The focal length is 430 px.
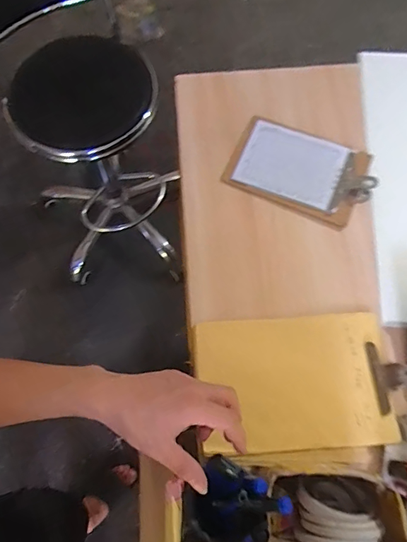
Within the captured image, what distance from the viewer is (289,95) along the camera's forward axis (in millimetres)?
765

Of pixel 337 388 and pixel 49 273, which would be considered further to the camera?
pixel 49 273

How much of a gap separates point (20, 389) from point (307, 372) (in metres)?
0.38

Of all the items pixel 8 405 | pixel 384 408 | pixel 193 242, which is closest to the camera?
pixel 8 405

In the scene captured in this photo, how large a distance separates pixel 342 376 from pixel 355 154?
367 mm

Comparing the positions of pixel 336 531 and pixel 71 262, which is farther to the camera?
pixel 71 262

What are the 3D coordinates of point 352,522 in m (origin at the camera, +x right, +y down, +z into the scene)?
(0.155, 0.262, 0.444)

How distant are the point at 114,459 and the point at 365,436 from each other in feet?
3.07

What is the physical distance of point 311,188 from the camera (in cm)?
70.6

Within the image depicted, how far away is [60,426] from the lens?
131.4cm

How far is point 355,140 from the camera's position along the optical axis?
2.477 feet

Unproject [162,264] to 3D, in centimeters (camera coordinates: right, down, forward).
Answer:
(-14.1, -2.1, 147.9)

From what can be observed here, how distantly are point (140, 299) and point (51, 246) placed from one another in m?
0.37

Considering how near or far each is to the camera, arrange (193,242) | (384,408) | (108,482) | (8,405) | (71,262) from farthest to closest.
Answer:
1. (71,262)
2. (108,482)
3. (193,242)
4. (384,408)
5. (8,405)

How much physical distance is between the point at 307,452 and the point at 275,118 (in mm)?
539

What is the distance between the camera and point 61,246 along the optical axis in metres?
1.50

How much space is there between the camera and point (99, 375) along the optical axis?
1.414 ft

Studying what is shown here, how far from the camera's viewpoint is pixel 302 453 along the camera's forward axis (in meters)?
0.56

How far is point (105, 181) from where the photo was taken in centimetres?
132.2

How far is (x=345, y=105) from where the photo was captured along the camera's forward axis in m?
0.76

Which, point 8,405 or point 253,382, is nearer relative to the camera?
point 8,405

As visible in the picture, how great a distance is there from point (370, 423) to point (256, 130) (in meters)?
0.49

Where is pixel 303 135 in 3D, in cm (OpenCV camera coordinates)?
(17.0, -23.1, 74.9)
